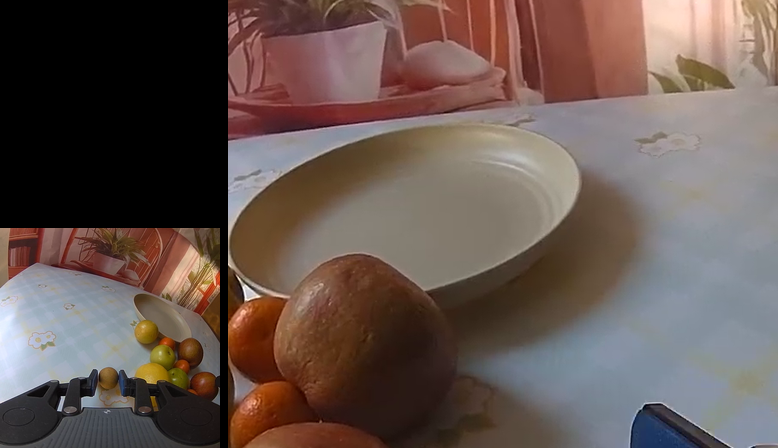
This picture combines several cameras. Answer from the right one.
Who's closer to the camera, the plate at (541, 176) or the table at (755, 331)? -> table
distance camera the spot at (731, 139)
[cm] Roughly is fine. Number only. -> 42
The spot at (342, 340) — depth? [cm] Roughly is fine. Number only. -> 20
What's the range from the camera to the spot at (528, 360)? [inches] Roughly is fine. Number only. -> 10
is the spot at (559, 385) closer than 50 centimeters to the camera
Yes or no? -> yes
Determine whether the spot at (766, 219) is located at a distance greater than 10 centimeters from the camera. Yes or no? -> yes
